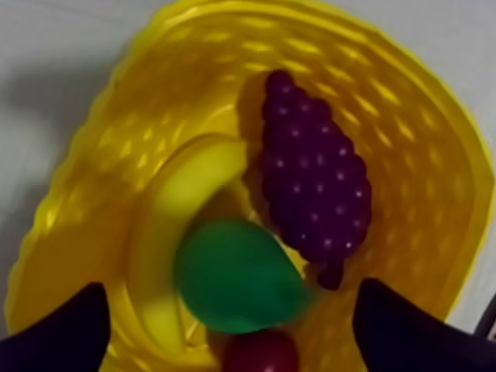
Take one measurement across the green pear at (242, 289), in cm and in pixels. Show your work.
True size ≈ 6.9 cm
Edge pixels: (202, 225), (266, 327)
Size in the image = √((266 - 202)² + (327 - 225)²) = 120 px
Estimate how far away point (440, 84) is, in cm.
17.7
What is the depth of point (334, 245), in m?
0.226
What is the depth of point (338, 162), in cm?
23.1
